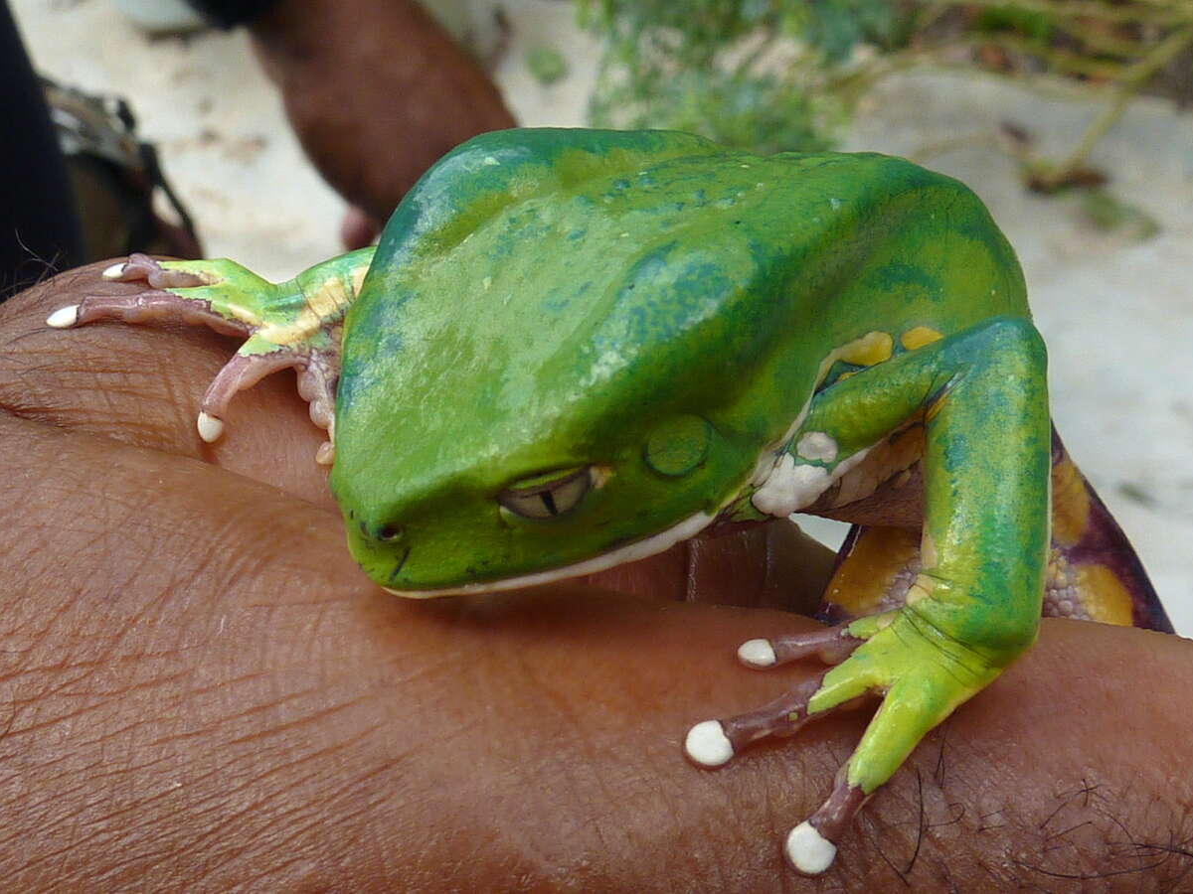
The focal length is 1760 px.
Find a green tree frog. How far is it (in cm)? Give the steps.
Pixel: (693, 407)
Edge pixels: (104, 272), (1122, 534)
Apparent span = √((1122 − 104)² + (534 − 272)²) = 1051 px
Actual span ≈ 10.5 cm
Depth = focal length × actual span / apparent span = 1760 × 10.5 / 1051 = 17.6 cm
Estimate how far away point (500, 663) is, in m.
0.17
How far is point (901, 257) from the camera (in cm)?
19.3
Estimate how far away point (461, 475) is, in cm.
16.3
